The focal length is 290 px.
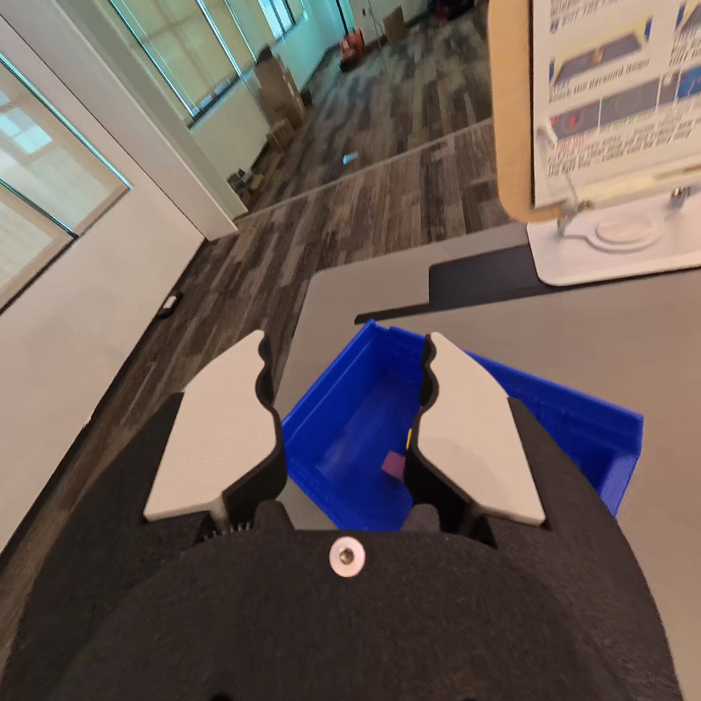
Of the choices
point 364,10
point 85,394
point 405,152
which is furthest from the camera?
point 364,10

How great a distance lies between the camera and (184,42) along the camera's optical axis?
3337mm

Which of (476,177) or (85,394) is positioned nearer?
(476,177)

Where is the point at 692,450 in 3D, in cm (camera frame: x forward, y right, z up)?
(27.8, 32.3, -9.5)

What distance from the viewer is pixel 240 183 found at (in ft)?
11.302

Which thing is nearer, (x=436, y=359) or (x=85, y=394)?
(x=436, y=359)

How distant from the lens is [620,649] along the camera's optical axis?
0.043m

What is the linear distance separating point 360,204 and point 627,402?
2327 millimetres

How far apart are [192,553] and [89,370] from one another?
2.755 metres

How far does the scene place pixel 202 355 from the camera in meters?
2.017

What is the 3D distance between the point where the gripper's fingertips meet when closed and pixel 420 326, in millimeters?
362

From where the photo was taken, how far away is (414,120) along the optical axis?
2.778m

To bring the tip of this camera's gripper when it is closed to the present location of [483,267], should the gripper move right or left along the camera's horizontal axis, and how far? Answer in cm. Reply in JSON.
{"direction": "right", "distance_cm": 22.7}

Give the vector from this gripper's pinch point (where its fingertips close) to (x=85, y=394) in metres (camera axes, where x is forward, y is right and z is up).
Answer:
(1.918, -1.856, -0.314)

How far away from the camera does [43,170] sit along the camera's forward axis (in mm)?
2059

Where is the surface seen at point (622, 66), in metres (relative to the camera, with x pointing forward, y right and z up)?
(0.261, 0.241, 0.252)

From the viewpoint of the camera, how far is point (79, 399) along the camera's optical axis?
2.027m

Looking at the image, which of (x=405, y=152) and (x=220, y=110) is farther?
(x=220, y=110)

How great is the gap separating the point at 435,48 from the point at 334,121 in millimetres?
1586

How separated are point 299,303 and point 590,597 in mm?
1912

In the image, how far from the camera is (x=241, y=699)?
0.118 ft

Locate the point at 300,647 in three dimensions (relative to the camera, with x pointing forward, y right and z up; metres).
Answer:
(0.040, -0.007, -0.040)

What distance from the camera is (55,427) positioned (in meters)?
1.898

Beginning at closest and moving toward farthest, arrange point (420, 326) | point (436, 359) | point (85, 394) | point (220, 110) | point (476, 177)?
point (436, 359), point (420, 326), point (476, 177), point (85, 394), point (220, 110)

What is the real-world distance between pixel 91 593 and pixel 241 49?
6.195m

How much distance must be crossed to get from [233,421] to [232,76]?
18.425 feet

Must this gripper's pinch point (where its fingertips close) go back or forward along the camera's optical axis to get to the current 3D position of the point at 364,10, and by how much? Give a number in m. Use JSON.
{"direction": "forward", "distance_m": 4.710}
